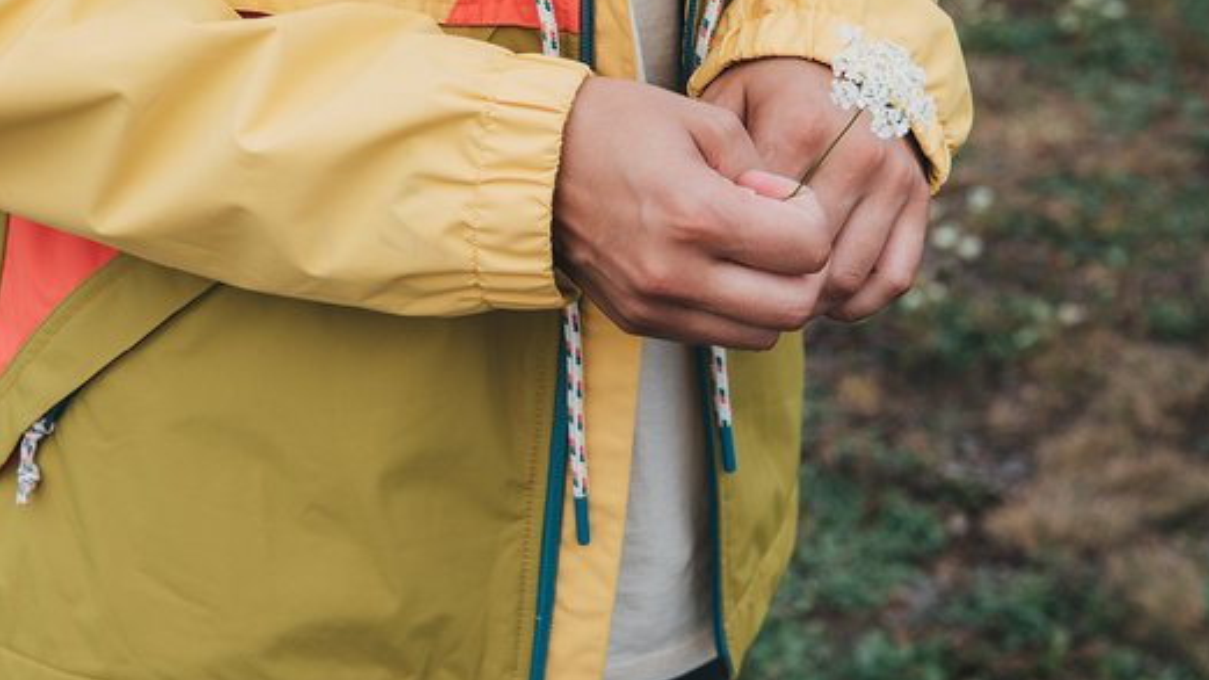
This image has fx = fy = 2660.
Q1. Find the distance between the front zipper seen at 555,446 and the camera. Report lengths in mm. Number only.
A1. 1223

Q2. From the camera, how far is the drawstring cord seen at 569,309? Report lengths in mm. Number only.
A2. 1199

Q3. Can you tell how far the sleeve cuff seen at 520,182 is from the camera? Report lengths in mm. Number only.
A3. 1112

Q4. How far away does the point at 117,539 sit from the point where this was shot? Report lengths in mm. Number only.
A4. 1206

